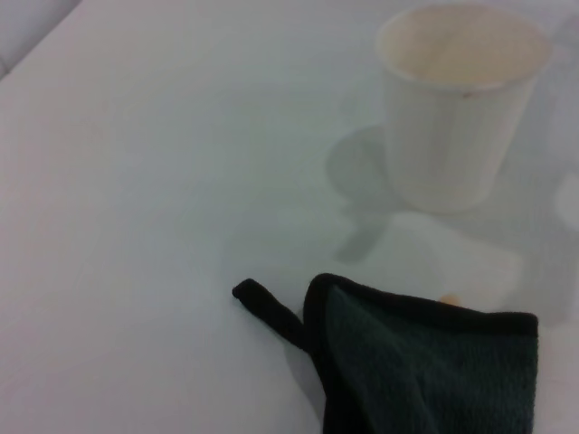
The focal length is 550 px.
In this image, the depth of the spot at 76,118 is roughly 362 mm.
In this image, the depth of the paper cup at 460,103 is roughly 220 mm.
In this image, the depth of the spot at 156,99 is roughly 372 mm.
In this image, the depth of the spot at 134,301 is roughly 259 mm.
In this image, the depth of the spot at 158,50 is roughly 416 mm.
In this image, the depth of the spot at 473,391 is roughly 209 mm.
